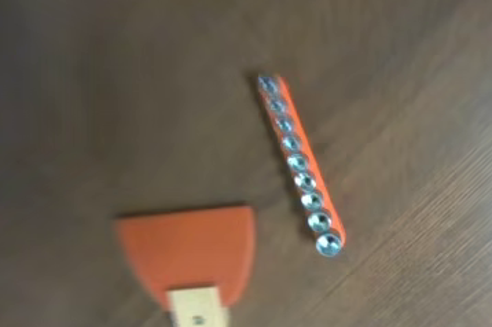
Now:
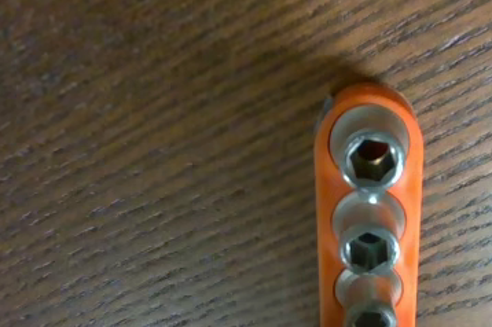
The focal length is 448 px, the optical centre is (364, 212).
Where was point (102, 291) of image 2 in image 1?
[200, 169]
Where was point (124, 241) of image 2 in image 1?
[203, 150]
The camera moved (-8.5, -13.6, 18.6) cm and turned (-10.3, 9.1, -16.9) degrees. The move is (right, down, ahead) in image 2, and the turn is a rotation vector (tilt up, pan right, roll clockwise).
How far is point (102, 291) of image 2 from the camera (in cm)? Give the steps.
Match in image 1: (200, 169)
Lens distortion: small
With the camera's turn undone = (200, 169) rotated by (10.3, -9.1, 16.9) degrees = (140, 16)
Disparity in y = 16 - 291 = -275 px
Pixels from centre = 16 - 212 = -196 px
Depth = (focal length * move down - pixels from centre * move ahead) / disparity = (448 * (-13.6) - (-196) * 18.6) / (-275) = (-6092.8 - (-3645.6)) / (-275) = -2447.2 / (-275) = 8.9 cm
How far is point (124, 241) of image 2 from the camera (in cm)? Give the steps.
Match in image 1: (203, 150)
Lens distortion: small
With the camera's turn undone = (203, 150) rotated by (10.3, -9.1, 16.9) degrees = (148, -4)
Disparity in y = -4 - 241 = -245 px
Pixels from centre = -4 - 212 = -216 px
Depth = (focal length * move down - pixels from centre * move ahead) / disparity = (448 * (-13.6) - (-216) * 18.6) / (-245) = (-6092.8 - (-4017.6)) / (-245) = -2075.2 / (-245) = 8.5 cm
